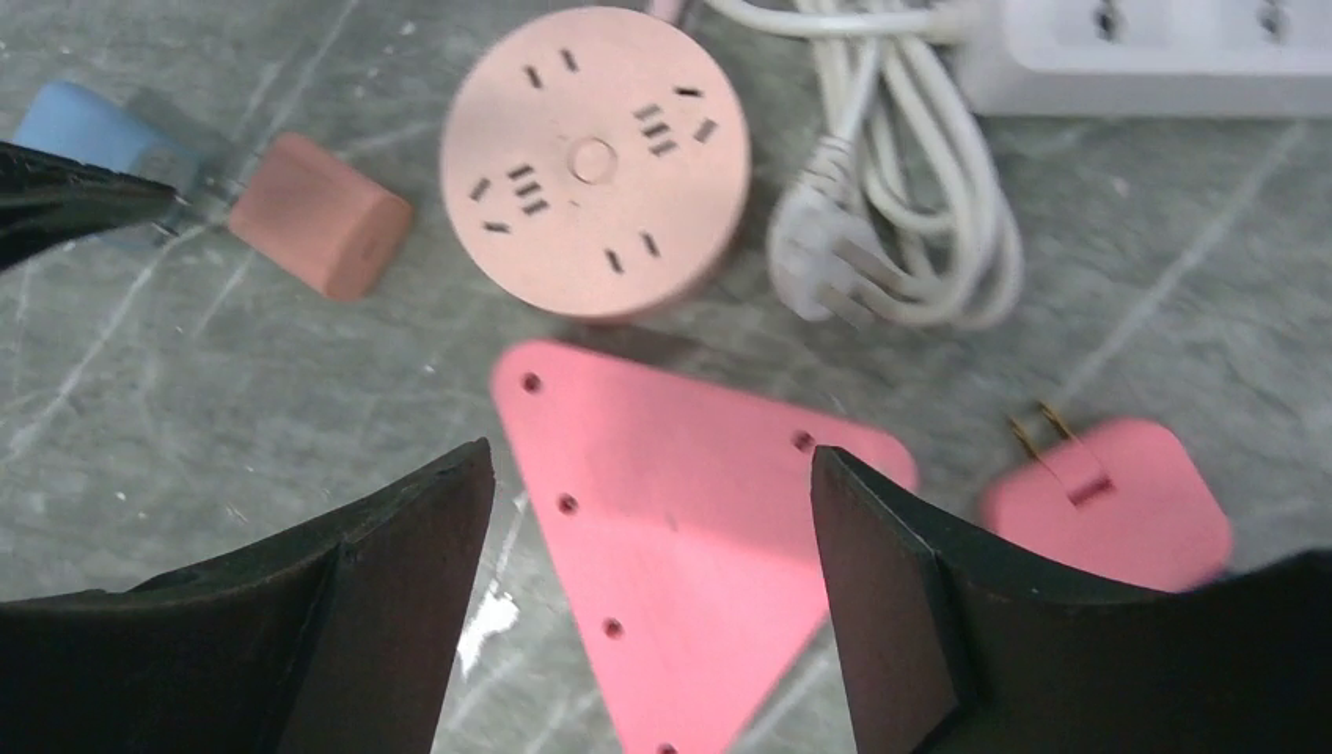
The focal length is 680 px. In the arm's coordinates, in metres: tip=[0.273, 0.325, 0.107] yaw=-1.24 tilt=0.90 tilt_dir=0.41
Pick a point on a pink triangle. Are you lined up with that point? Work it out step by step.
Pink triangle: pixel (663, 459)
Where the gripper would land if lowered vertically: (682, 439)
Gap right in the picture ≈ -0.006 m
Gap up in the picture ≈ -0.006 m
Picture right, in the arm's axes = (cos(yaw), sin(yaw)) = (cos(-1.24), sin(-1.24)) = (0.325, -0.946)
Picture up, in the arm's axes = (-sin(yaw), cos(yaw)) = (0.946, 0.325)
Move = gap right × picture right + gap up × picture up = -0.006 × (0.325, -0.946) + (-0.006) × (0.946, 0.325) = (-0.008, 0.004) m
Target = tip + move = (0.273, 0.325) + (-0.008, 0.004) = (0.265, 0.329) m
Length of the move = √((-0.008)² + 0.004²) = 0.009 m
Lined up (within 0.02 m)? 0.009 < 0.02, so yes
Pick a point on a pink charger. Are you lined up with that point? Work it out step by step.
Pink charger: pixel (1108, 506)
Where the gripper would land if lowered vertically: (682, 439)
Gap right in the picture ≈ 0.136 m
Gap up in the picture ≈ -0.022 m
Picture right, in the arm's axes = (cos(yaw), sin(yaw)) = (cos(-1.24), sin(-1.24)) = (0.325, -0.946)
Picture up, in the arm's axes = (-sin(yaw), cos(yaw)) = (0.946, 0.325)
Move = gap right × picture right + gap up × picture up = 0.136 × (0.325, -0.946) + (-0.022) × (0.946, 0.325) = (0.023, -0.136) m
Target = tip + move = (0.273, 0.325) + (0.023, -0.136) = (0.296, 0.189) m
Length of the move = √(0.023² + (-0.136)²) = 0.138 m
Lined up (within 0.02 m)? 0.138 ≥ 0.02, so no
